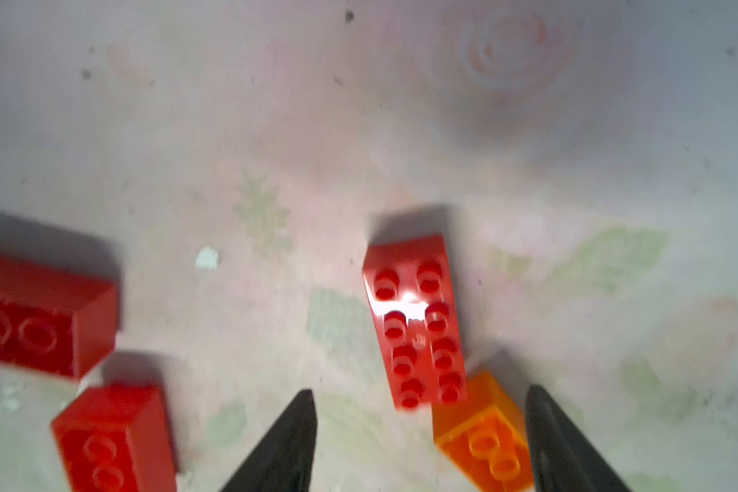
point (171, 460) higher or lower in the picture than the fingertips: Lower
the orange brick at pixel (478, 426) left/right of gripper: Right
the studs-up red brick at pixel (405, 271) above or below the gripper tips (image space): Above
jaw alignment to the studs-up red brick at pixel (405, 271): 0.3 cm left, 1.0 cm up
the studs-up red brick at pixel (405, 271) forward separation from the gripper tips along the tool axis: 4.0 cm
